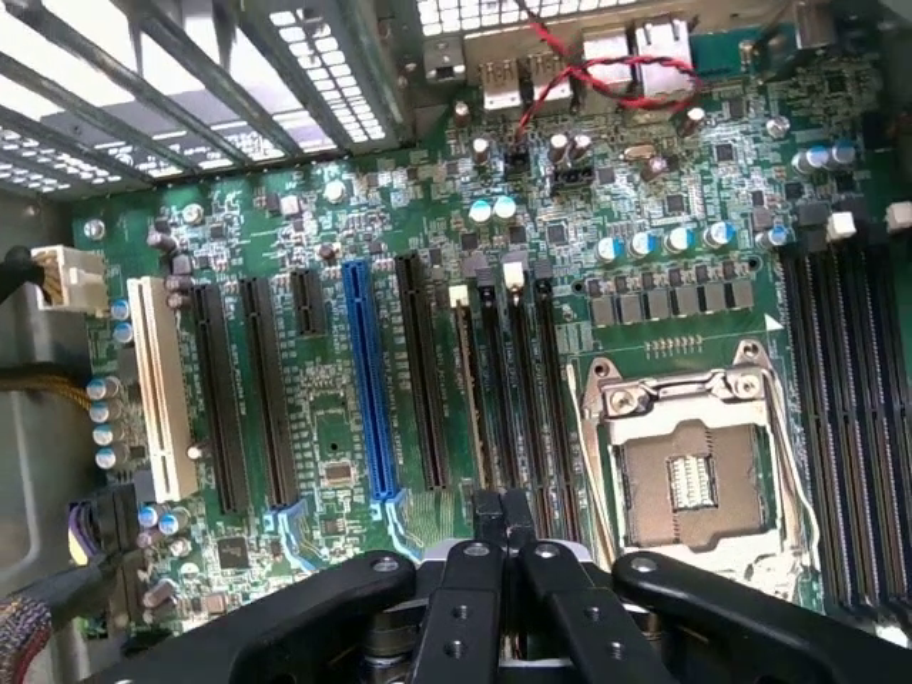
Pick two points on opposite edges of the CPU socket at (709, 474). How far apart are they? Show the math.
True span ≈ 7.3 cm
Endpoints: (600, 493), (792, 461)
Span in the image = sqrt((792 - 600)^2 + (493 - 461)^2) = 195 px
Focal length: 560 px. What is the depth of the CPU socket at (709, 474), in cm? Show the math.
Depth = focal length * true span / span in the image = 560 * 7.3 / 195 = 21.0 cm
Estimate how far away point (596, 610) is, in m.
0.085
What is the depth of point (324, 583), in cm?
9.5
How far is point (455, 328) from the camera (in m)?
0.212
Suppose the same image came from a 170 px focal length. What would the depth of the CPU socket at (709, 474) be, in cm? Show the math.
Depth = focal length * true span / span in the image = 170 * 7.3 / 195 = 6.4 cm
